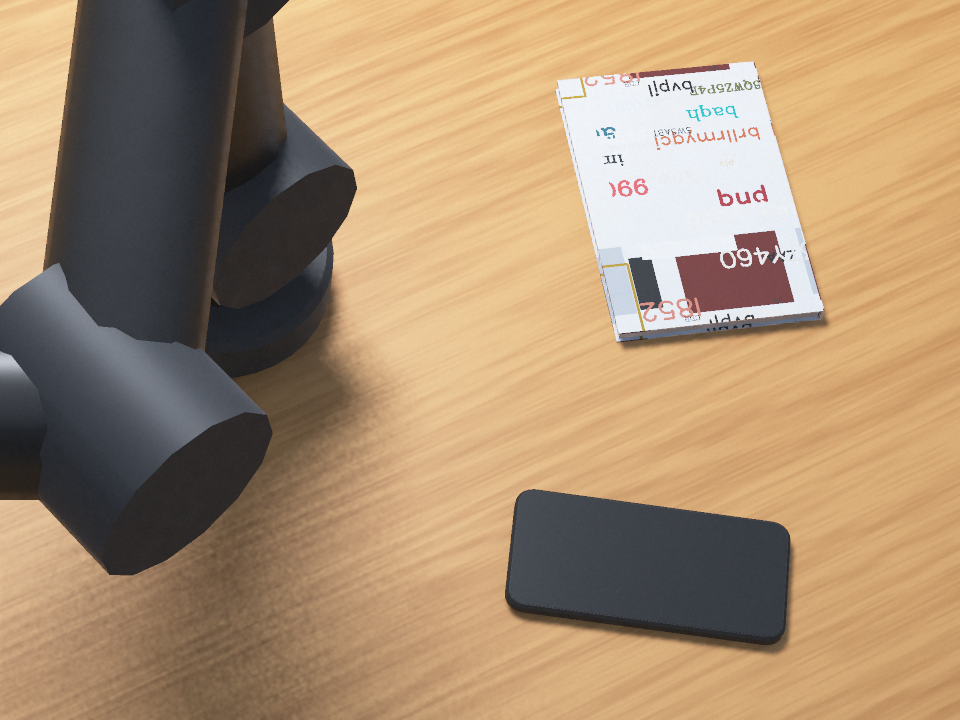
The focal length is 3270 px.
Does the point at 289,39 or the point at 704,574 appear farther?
the point at 289,39

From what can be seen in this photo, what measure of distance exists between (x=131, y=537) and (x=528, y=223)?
19.20 inches

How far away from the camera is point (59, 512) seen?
1.44 m

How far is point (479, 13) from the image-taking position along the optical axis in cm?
193.5

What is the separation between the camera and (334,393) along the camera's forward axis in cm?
179.0

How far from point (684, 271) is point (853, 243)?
0.11 meters

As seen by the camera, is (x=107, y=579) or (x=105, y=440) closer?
(x=105, y=440)

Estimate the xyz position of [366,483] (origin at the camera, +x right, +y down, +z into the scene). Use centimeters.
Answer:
(-6.1, 6.7, 176.3)

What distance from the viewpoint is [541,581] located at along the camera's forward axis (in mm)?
1733

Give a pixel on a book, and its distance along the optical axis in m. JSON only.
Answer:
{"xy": [687, 201], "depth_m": 1.868}

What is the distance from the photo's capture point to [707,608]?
1.74 meters

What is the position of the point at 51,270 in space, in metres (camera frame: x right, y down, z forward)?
(-0.190, -0.040, 1.445)

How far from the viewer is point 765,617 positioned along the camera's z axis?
1.74 metres

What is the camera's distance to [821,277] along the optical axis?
6.107ft

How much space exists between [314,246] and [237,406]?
1.068 ft

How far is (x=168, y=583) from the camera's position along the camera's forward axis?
1720 mm

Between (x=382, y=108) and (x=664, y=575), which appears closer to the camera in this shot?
(x=664, y=575)

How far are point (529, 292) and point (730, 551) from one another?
19.5cm
